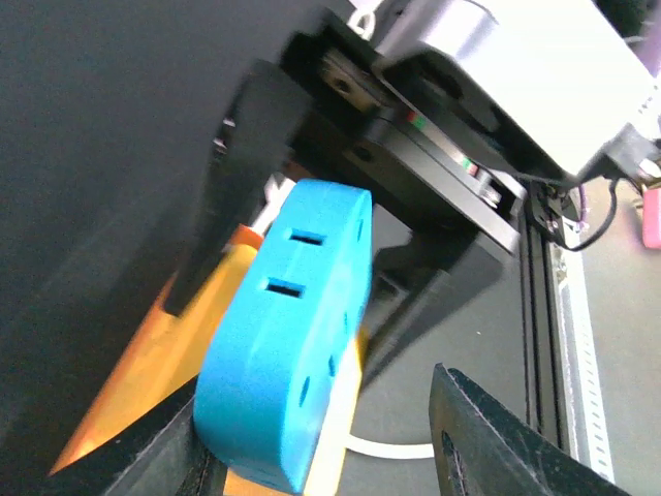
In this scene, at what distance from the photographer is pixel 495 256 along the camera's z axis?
0.139 meters

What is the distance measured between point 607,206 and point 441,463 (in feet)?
2.472

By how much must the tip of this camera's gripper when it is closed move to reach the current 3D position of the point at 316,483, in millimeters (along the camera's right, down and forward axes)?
(-5, 31, 15)

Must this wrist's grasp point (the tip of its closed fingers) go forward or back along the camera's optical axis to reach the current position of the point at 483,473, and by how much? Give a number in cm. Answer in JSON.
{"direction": "back", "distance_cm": 2.2}

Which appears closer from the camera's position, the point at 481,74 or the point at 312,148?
the point at 481,74

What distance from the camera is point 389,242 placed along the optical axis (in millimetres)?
307

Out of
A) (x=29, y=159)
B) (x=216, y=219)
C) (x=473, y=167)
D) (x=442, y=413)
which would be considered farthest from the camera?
(x=29, y=159)

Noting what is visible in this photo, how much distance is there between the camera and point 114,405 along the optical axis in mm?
109

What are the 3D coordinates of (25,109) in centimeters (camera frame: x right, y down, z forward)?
(-14.5, -6.7, 19.0)

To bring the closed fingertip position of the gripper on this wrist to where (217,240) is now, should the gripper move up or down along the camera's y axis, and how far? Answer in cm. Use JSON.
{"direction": "up", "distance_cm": 3.6}

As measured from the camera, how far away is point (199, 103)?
9.96 inches

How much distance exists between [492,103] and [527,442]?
0.056 meters

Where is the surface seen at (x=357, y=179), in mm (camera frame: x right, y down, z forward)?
(10, -26, 150)

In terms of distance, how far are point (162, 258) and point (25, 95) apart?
0.330 ft

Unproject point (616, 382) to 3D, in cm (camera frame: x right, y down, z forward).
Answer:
(32.5, 15.0, 45.8)

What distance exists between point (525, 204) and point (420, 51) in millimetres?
464

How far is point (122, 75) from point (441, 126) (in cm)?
19.1

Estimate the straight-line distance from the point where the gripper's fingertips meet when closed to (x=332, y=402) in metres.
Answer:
0.025

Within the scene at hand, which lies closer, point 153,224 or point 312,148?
point 312,148

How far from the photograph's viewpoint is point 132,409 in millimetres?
104

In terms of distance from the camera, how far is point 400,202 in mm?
149

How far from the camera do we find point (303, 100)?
0.115 m

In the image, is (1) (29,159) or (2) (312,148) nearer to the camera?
(2) (312,148)

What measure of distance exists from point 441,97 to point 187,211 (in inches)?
6.59

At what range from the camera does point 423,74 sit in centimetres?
8.4

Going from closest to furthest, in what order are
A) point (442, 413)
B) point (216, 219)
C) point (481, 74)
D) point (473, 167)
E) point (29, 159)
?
point (481, 74) → point (442, 413) → point (216, 219) → point (473, 167) → point (29, 159)

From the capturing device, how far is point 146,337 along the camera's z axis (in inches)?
4.73
